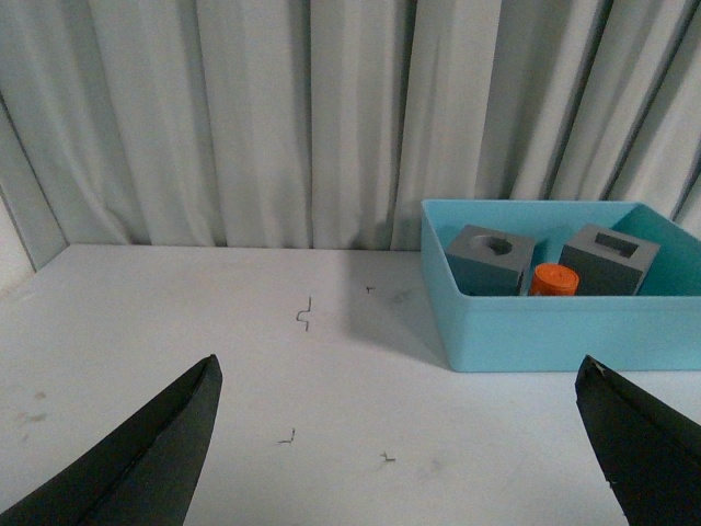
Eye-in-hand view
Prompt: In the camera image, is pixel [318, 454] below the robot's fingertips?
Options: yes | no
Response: yes

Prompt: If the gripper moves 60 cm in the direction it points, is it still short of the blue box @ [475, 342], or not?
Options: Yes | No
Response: No

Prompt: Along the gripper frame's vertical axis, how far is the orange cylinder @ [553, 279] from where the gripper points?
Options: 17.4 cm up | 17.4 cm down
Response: 17.4 cm down

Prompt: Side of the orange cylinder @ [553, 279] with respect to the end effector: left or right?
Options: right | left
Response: right

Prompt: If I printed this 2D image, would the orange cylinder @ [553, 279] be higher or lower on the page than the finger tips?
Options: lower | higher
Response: higher

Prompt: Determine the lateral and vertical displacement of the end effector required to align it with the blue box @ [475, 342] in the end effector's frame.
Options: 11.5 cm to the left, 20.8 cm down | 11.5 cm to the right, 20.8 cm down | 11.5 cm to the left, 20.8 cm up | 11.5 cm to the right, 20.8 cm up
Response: 11.5 cm to the right, 20.8 cm down

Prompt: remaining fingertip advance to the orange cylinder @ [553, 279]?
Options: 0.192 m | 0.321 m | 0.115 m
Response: 0.321 m

